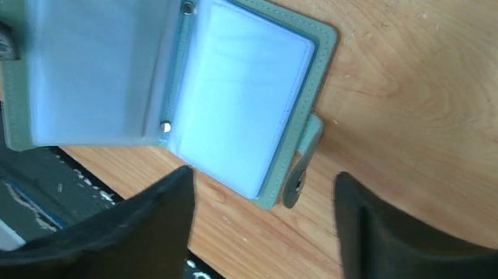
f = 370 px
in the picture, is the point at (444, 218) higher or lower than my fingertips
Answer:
lower
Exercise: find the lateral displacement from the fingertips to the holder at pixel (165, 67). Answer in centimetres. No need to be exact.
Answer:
left 5 centimeters
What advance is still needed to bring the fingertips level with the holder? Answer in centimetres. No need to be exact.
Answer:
approximately 7 centimeters
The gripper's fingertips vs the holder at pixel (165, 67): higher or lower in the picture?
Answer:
lower
